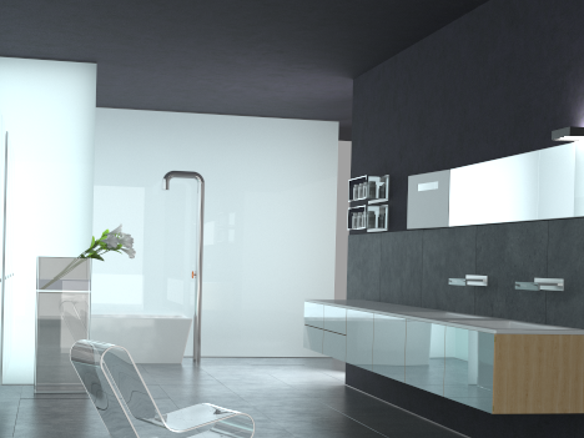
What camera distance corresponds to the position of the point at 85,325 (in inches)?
481

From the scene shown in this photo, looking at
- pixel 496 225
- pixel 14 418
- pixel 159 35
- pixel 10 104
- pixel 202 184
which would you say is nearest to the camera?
pixel 496 225

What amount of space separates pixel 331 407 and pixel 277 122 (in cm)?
703

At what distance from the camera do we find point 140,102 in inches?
646

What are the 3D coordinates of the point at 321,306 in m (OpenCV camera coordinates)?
(0.32, 0.94, 11.90)

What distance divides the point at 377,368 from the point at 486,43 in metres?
3.00

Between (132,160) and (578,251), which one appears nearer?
(578,251)

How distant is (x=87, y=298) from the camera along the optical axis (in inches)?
482

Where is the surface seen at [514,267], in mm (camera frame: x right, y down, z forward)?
(1771, 387, 8736)

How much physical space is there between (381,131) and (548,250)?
4645 mm

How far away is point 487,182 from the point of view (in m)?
9.32

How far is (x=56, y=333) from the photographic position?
1216 centimetres

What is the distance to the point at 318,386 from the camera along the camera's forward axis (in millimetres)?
13412

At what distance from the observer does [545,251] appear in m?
8.19

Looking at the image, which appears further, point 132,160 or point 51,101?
point 132,160

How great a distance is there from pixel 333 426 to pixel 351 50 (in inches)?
163

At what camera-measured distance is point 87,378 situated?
8.20m

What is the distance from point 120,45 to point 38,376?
3.70 meters

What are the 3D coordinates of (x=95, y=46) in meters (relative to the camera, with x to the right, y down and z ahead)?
(-2.13, -1.86, 12.21)

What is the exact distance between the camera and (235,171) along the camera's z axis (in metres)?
17.3

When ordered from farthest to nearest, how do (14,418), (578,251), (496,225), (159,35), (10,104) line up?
1. (10,104)
2. (159,35)
3. (14,418)
4. (496,225)
5. (578,251)

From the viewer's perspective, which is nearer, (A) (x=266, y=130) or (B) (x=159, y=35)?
(B) (x=159, y=35)

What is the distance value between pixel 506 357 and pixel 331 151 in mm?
10652
